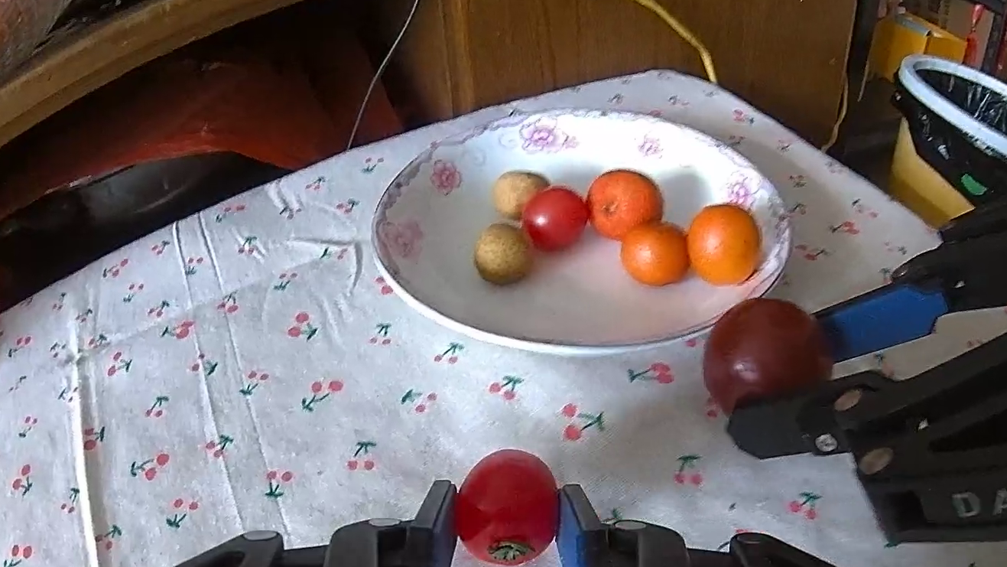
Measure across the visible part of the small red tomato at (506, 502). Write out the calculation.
Real size ~ 3.1 cm
Opposite edges: (504, 565), (509, 449)
Size in the image = sqrt((509 - 504)**2 + (565 - 449)**2) = 116 px
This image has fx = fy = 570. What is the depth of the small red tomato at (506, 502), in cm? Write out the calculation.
Distance = focal length * real size / size in the image = 570 * 3.1 / 116 = 15.2 cm
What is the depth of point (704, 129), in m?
0.339
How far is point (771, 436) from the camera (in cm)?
14.5
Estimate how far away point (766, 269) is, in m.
0.206
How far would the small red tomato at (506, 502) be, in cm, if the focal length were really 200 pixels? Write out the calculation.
Distance = focal length * real size / size in the image = 200 * 3.1 / 116 = 5.3 cm
